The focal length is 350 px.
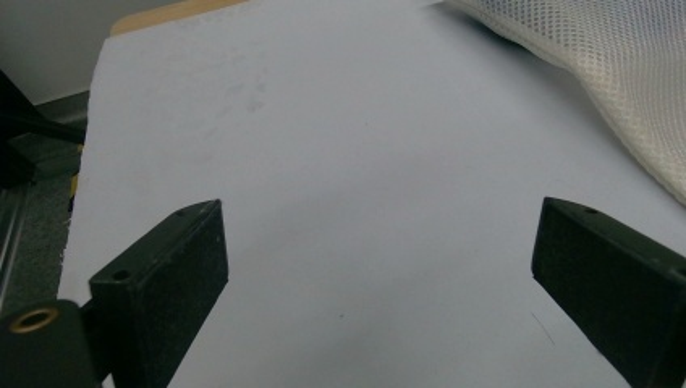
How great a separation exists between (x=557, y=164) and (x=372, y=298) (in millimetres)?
124

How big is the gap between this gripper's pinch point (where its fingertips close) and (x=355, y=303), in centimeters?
5.7

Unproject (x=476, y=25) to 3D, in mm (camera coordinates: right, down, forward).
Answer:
(107, -136, 279)

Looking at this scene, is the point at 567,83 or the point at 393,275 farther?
the point at 567,83

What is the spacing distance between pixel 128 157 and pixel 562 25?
28.4 cm

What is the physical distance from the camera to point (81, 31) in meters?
1.213

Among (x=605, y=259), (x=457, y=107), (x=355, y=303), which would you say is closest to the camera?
(x=605, y=259)

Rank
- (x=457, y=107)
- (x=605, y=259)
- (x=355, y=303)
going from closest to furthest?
(x=605, y=259), (x=355, y=303), (x=457, y=107)

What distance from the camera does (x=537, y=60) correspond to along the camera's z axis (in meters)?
0.243

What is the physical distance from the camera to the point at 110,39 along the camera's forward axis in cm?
33.8

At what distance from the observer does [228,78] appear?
273mm

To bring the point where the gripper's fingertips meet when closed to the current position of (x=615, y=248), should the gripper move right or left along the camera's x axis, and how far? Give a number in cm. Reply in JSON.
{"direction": "right", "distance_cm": 4.5}

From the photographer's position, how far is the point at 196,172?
21.5 centimetres

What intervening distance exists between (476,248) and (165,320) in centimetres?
13.6

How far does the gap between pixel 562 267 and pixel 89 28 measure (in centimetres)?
158.1

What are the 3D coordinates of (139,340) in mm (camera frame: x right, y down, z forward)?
(-35, 25, 61)

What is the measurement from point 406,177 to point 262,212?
8.1 centimetres

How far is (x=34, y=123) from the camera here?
1140mm

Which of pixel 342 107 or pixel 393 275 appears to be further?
pixel 342 107

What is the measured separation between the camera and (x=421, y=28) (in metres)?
0.286

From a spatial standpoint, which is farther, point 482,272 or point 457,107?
point 457,107

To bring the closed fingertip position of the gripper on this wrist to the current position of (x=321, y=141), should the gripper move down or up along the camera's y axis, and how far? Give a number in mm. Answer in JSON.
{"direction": "up", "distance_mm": 40}

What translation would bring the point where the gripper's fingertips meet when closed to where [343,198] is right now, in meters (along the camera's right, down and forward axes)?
(-0.009, -0.005, 0.076)

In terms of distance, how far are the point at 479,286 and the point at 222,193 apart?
14.4 centimetres

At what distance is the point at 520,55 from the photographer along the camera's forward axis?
0.249 metres

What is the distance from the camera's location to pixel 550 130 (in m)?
0.203

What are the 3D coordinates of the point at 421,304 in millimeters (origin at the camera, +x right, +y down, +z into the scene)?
(33, 47, 150)
